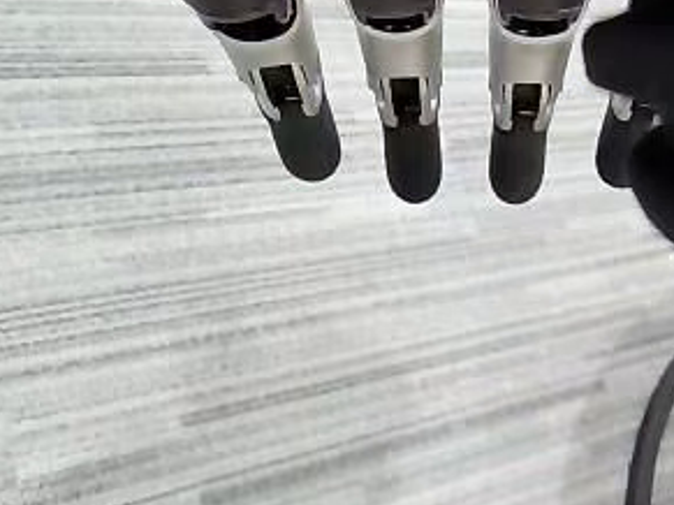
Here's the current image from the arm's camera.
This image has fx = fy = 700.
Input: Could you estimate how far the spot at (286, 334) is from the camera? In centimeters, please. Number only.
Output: 63.0
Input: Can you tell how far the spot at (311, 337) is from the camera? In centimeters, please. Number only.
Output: 63.5
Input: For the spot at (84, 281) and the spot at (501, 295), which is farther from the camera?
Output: spot at (501, 295)
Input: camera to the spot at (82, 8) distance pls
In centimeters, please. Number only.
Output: 73.2
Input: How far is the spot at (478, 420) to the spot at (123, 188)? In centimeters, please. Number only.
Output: 37.0
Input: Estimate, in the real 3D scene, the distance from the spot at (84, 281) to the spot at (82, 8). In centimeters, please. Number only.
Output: 26.7
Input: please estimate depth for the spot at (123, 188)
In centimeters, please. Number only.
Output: 65.9
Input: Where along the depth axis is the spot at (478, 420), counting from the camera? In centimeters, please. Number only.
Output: 64.1
